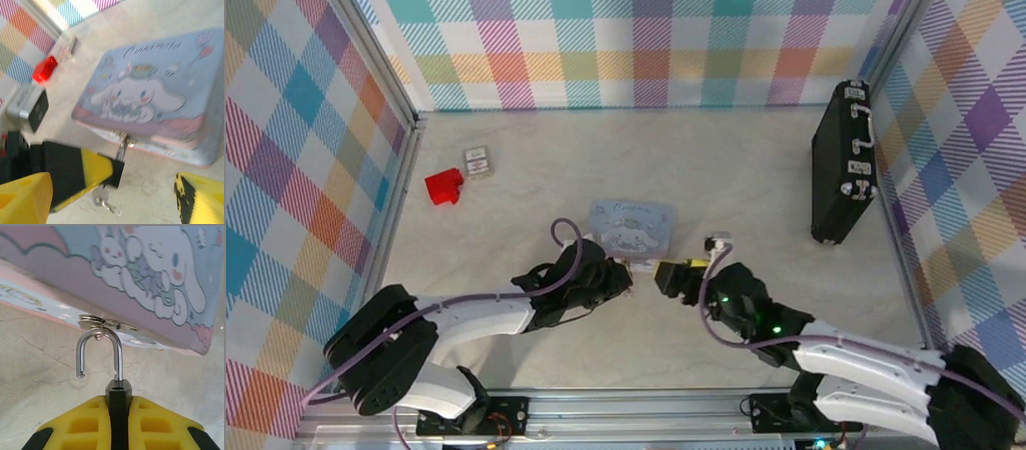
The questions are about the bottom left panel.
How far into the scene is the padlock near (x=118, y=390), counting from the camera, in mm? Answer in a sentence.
Looking through the camera, the padlock near (x=118, y=390) is about 77 millimeters away.
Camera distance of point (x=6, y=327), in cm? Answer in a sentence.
Relative to the camera, point (x=6, y=327) sits at a depth of 11.5 centimeters.
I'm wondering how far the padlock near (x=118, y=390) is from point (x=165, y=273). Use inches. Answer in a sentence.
The real-world distance between point (x=165, y=273) and the padlock near (x=118, y=390) is approximately 2.2 inches.
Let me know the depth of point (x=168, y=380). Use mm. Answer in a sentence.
Point (x=168, y=380) has a depth from the camera of 239 millimeters.
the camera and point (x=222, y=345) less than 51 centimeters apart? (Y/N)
Y
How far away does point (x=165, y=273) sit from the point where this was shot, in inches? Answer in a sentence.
In camera coordinates, point (x=165, y=273) has a depth of 3.3 inches.
